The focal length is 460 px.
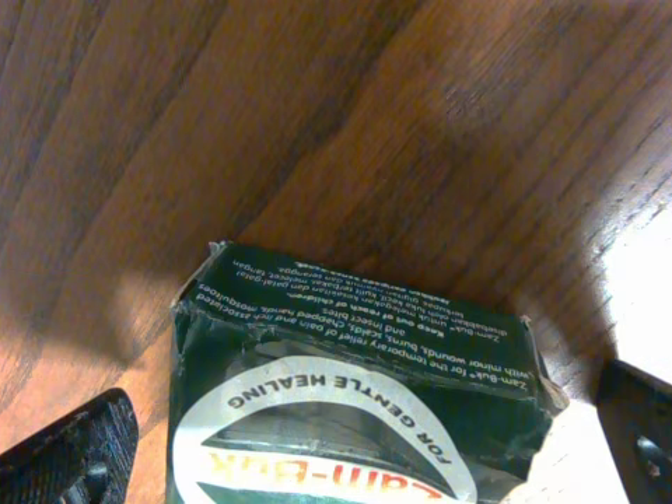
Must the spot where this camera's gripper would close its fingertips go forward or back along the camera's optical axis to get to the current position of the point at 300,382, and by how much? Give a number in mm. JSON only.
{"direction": "back", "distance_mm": 20}

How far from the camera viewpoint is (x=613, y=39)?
0.07 meters

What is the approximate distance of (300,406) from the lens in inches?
3.00

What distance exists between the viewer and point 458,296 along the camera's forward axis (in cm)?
9.0

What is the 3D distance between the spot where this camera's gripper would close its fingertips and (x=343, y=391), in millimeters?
24

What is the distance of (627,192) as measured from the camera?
77mm

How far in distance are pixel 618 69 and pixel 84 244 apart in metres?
0.10

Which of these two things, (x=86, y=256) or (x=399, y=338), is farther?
(x=86, y=256)

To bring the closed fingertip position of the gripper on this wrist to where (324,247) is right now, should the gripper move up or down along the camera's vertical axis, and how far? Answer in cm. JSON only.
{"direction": "up", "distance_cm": 3.5}

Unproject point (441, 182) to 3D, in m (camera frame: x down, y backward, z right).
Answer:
(-0.012, -0.081, 0.019)

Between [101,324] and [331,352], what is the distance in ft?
0.21

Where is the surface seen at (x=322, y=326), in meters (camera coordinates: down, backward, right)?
(0.012, -0.075, -0.002)

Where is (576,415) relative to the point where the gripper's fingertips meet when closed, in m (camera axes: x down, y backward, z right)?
(0.002, -0.003, 0.050)

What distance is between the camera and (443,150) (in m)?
0.08

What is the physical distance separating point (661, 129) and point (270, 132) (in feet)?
0.22

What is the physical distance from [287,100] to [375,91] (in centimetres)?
1.5

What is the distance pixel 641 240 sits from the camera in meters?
0.08

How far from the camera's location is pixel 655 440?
7.2 cm

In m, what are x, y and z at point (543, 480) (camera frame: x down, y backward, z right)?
(0.056, -0.108, 0.050)

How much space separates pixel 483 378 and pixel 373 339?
1.8 cm

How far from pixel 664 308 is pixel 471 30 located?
64 millimetres

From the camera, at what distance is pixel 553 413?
6.9 centimetres

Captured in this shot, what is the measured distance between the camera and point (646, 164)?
74mm

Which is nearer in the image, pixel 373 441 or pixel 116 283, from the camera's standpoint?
pixel 373 441

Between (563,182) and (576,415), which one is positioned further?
(576,415)
